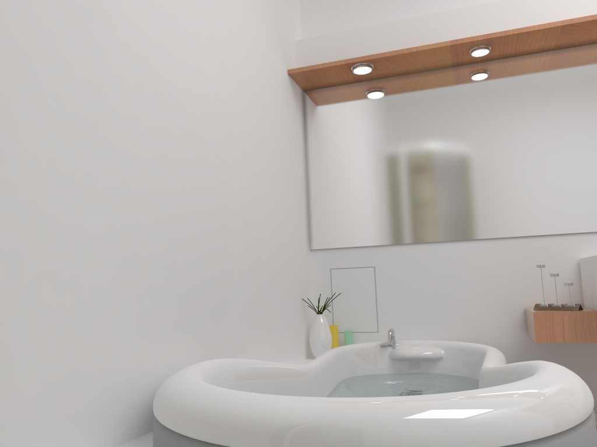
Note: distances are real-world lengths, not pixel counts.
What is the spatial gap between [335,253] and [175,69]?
143cm

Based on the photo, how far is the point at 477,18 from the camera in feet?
8.16

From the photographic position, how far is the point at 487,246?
2.50m

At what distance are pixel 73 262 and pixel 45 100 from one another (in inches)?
13.7

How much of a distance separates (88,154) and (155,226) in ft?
0.98

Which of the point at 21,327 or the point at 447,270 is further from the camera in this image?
the point at 447,270

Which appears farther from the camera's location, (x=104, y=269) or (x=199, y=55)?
(x=199, y=55)

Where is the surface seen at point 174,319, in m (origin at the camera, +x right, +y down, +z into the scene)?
(-0.35, 0.28, 1.48)

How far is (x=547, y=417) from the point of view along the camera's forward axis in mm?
870

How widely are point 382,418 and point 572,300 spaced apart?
6.25 ft

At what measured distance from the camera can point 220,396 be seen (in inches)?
37.7

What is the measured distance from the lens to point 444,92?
263cm

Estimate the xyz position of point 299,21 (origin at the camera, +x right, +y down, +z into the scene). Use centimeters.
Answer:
(1, -114, 292)

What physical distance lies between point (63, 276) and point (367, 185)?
6.08 feet

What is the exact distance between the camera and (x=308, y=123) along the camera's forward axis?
2.85 metres

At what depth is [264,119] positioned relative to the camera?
2275mm

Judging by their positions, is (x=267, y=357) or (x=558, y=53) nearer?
(x=267, y=357)

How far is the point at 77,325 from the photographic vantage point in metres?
1.12

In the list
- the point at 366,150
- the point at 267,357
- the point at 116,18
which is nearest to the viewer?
the point at 116,18

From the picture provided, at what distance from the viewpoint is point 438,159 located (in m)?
2.61

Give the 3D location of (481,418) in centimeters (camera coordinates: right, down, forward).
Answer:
(29, 31, 82)

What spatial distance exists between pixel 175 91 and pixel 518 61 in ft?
5.83

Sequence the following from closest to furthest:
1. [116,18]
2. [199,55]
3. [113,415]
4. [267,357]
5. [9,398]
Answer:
[9,398]
[113,415]
[116,18]
[199,55]
[267,357]
